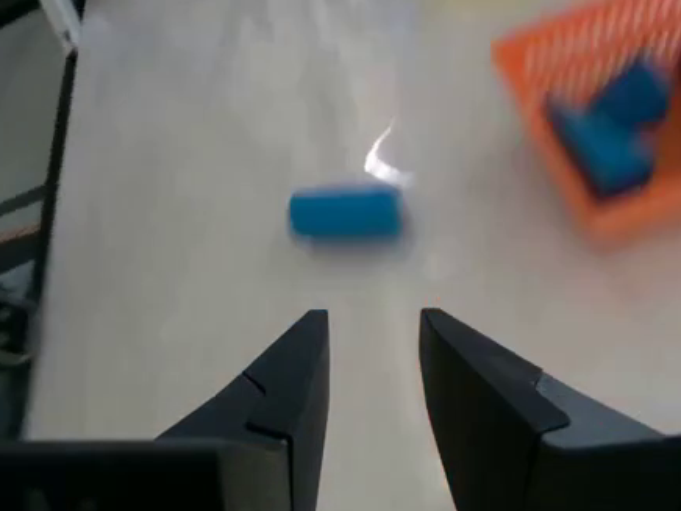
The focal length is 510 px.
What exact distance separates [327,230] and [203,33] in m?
0.257

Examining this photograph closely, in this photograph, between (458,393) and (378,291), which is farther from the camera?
(378,291)

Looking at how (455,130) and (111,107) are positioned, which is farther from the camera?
(111,107)

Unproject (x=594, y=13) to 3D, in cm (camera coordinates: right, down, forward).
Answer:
(12.4, -11.8, 24.6)

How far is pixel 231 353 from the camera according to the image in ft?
0.986

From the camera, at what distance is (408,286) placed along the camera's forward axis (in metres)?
0.279

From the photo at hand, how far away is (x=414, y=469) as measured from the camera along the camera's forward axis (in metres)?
0.241

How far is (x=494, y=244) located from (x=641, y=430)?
0.706 ft

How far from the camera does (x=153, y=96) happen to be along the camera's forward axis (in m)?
0.426

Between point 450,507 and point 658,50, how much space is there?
254 millimetres

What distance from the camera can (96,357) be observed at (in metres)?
0.336

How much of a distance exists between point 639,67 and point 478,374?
0.801 ft

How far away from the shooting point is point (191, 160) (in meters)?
0.379

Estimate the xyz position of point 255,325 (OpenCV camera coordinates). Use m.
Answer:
(-0.050, 0.042, 0.303)

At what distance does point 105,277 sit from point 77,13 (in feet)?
1.074

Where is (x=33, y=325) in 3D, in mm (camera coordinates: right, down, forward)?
(-215, 49, 354)

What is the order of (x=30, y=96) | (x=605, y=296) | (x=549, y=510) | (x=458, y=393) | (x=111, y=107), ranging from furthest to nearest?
(x=30, y=96) > (x=111, y=107) > (x=605, y=296) > (x=458, y=393) > (x=549, y=510)

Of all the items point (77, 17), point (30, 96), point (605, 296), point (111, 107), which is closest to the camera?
point (605, 296)

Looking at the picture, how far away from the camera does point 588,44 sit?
10.16 inches

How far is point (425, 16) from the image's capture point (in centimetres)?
35.4

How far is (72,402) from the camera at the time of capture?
1.075ft

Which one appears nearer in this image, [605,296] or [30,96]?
[605,296]

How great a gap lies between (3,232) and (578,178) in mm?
1914
